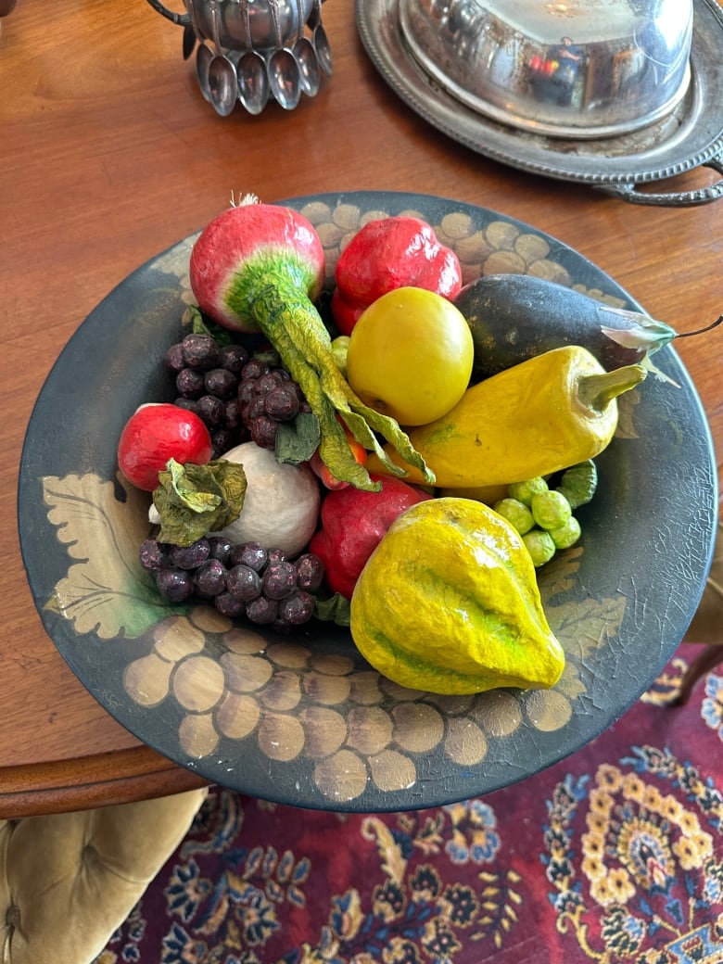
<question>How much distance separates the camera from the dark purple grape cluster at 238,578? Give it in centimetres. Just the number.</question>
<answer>55</answer>
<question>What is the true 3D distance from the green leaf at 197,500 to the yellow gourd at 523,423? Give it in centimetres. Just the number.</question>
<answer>19</answer>
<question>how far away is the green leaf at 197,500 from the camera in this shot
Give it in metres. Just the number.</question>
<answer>0.54</answer>
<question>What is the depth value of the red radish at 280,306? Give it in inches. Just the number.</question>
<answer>23</answer>
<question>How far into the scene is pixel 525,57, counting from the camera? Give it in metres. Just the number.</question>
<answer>0.82</answer>
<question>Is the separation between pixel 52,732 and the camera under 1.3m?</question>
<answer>yep</answer>
